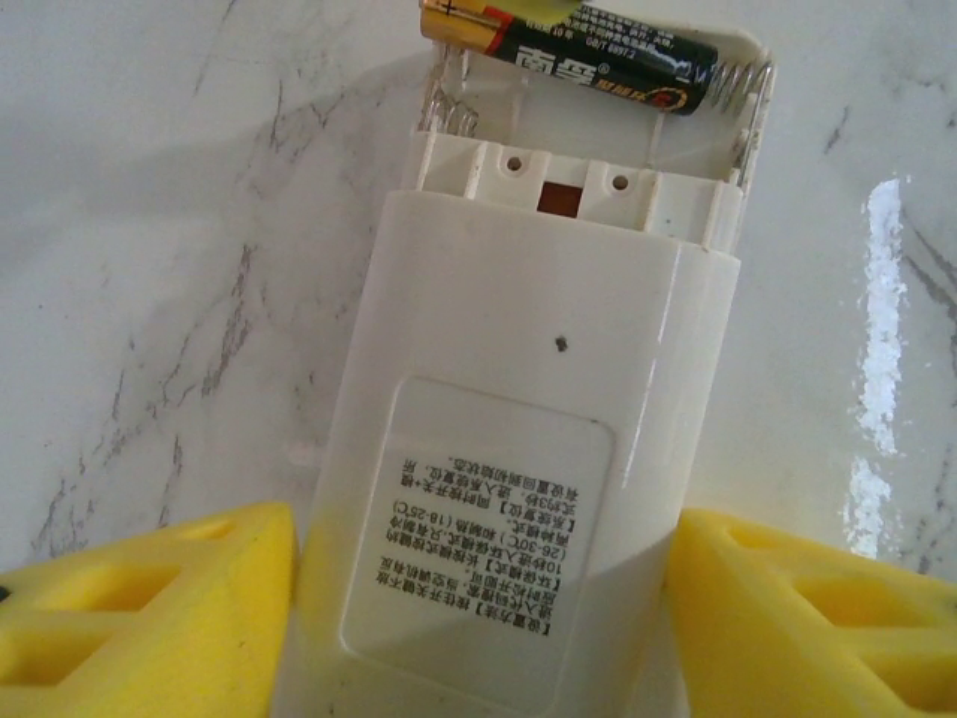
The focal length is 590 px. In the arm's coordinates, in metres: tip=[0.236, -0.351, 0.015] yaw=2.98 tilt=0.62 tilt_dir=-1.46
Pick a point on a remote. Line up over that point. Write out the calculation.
Remote: pixel (509, 374)
Going straight down, the gripper lands at: (482, 539)
Error right in the image ≈ 0.007 m
Error up in the image ≈ 0.026 m
Image right, in the arm's axes = (cos(yaw), sin(yaw)) = (cos(2.98), sin(2.98)) = (-0.987, 0.161)
Image up, in the arm's axes = (-sin(yaw), cos(yaw)) = (-0.161, -0.987)
Move = error right × image right + error up × image up = 0.007 × (-0.987, 0.161) + 0.026 × (-0.161, -0.987) = (-0.011, -0.025) m
Goal = tip + move = (0.236, -0.351) + (-0.011, -0.025) = (0.225, -0.376) m
Distance to move = √((-0.011)² + (-0.025)²) = 0.027 m
Lined up before the move (within 0.02 m)? 0.027 ≥ 0.02, so no
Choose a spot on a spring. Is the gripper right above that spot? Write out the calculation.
Spring: pixel (740, 97)
Going straight down, the gripper lands at: (482, 539)
Error right in the image ≈ 0.040 m
Error up in the image ≈ 0.069 m
Image right, in the arm's axes = (cos(yaw), sin(yaw)) = (cos(2.98), sin(2.98)) = (-0.987, 0.161)
Image up, in the arm's axes = (-sin(yaw), cos(yaw)) = (-0.161, -0.987)
Move = error right × image right + error up × image up = 0.040 × (-0.987, 0.161) + 0.069 × (-0.161, -0.987) = (-0.051, -0.062) m
Goal = tip + move = (0.236, -0.351) + (-0.051, -0.062) = (0.185, -0.413) m
Distance to move = √((-0.051)² + (-0.062)²) = 0.080 m
Lined up (within 0.02 m)? 0.080 ≥ 0.02, so no
